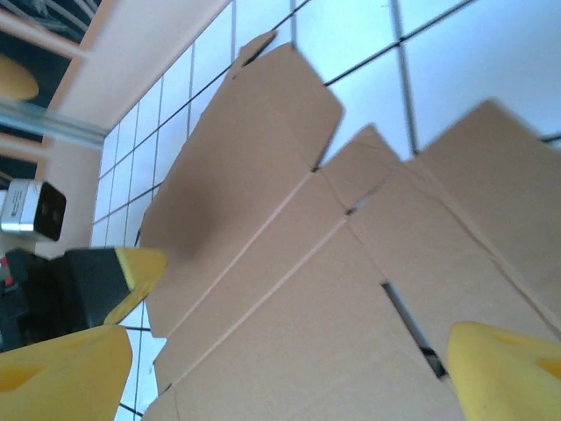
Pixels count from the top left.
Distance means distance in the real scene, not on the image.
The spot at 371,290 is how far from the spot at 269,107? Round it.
20cm

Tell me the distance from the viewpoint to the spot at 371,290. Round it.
22cm

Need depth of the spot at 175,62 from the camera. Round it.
53cm

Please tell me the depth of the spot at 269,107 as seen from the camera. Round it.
33cm

